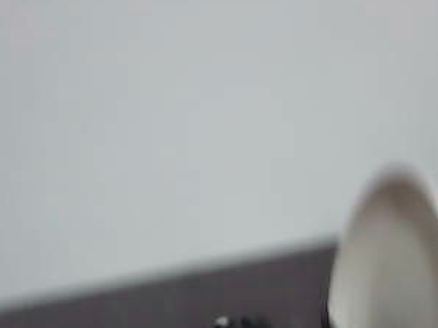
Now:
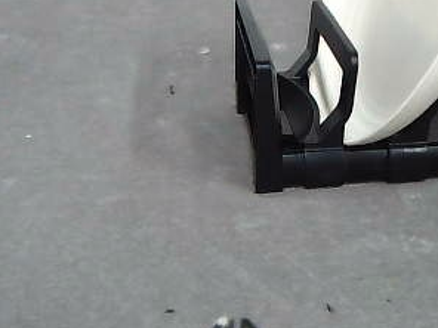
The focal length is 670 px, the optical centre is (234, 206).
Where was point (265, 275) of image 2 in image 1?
out of view
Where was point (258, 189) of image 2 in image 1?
out of view
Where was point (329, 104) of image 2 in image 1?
out of view
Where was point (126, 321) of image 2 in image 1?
out of view
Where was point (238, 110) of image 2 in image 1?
out of view
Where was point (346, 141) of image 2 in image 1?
out of view
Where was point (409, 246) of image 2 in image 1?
out of view
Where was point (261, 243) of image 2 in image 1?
out of view
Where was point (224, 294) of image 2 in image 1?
out of view
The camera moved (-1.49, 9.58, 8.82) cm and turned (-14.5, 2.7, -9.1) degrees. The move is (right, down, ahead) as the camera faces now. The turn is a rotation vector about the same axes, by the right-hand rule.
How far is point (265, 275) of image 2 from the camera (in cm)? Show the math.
Match in image 1: out of view, so can't triangulate
Depth ≈ 32.2 cm
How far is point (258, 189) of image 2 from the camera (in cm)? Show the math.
Match in image 1: out of view, so can't triangulate
Depth ≈ 38.3 cm
